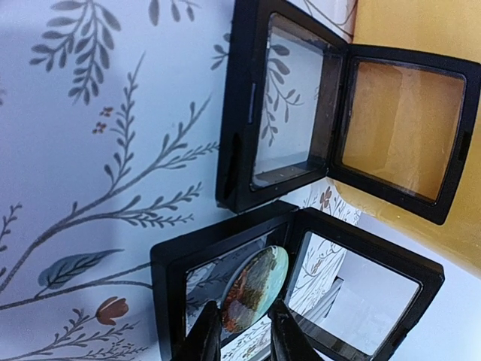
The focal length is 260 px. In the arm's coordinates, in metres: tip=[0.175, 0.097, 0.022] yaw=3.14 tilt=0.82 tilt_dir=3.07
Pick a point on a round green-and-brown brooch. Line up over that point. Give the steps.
Round green-and-brown brooch: at (255, 289)
Going straight down, the gripper lands at: (241, 307)
Gap right in the picture ≈ 0.008 m
Gap up in the picture ≈ 0.005 m
Picture right, in the arm's axes = (cos(yaw), sin(yaw)) = (cos(3.14), sin(3.14)) = (-1.000, 0.002)
Picture up, in the arm's axes = (-sin(yaw), cos(yaw)) = (-0.002, -1.000)
Move = gap right · picture right + gap up · picture up = 0.008 · (-1.000, 0.002) + 0.005 · (-0.002, -1.000) = (-0.008, -0.005) m
Target = tip + move = (0.175, 0.097) + (-0.008, -0.005) = (0.167, 0.092) m
Length of the move = √((-0.008)² + (-0.005)²) = 0.009 m
Lined up to begin with (within 0.02 m)? 0.009 < 0.02, so yes
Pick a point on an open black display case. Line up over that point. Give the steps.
Open black display case: at (173, 256)
Going straight down, the gripper lands at: (241, 307)
Gap right in the picture ≈ -0.018 m
Gap up in the picture ≈ 0.039 m
Picture right, in the arm's axes = (cos(yaw), sin(yaw)) = (cos(3.14), sin(3.14)) = (-1.000, 0.002)
Picture up, in the arm's axes = (-sin(yaw), cos(yaw)) = (-0.002, -1.000)
Move = gap right · picture right + gap up · picture up = -0.018 · (-1.000, 0.002) + 0.039 · (-0.002, -1.000) = (0.018, -0.039) m
Target = tip + move = (0.175, 0.097) + (0.018, -0.039) = (0.193, 0.058) m
Length of the move = √(0.018² + (-0.039)²) = 0.043 m
Lined up to begin with (within 0.02 m)? 0.043 ≥ 0.02, so no
